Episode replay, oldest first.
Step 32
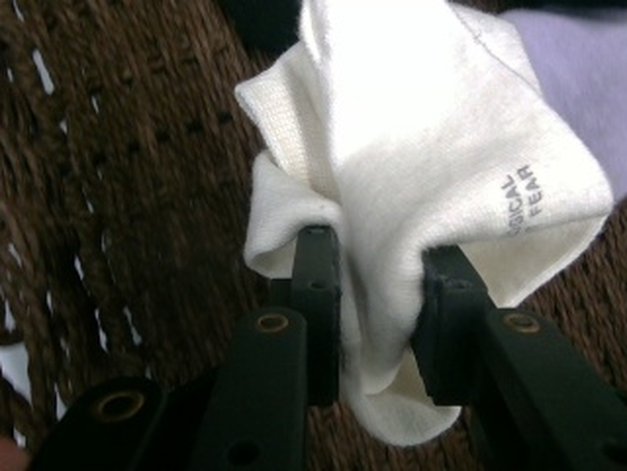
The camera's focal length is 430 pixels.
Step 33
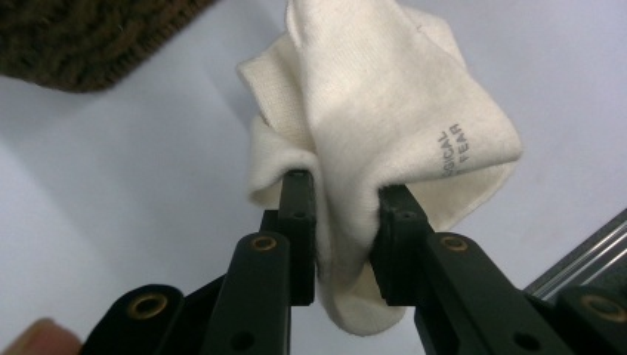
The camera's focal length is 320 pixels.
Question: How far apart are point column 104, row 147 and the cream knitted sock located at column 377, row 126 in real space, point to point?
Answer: 12.6 cm

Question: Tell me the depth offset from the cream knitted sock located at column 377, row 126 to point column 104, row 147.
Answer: 5.3 cm

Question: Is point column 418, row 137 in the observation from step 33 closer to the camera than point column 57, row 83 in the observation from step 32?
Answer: Yes

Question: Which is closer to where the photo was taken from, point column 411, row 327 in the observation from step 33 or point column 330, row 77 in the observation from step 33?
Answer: Point column 330, row 77 in the observation from step 33

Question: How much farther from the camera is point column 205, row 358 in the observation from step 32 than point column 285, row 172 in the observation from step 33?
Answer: 7.1 cm

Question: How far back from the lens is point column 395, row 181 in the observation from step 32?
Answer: 9.6 cm

